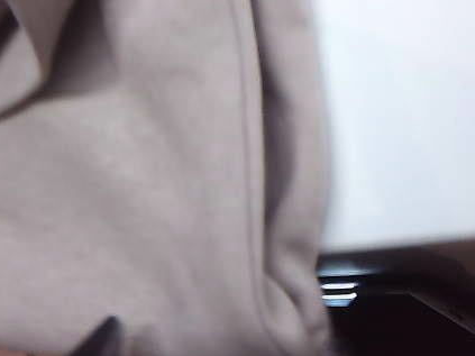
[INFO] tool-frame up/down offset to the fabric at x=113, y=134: 0.024 metres up
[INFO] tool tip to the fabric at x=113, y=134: 0.046 metres
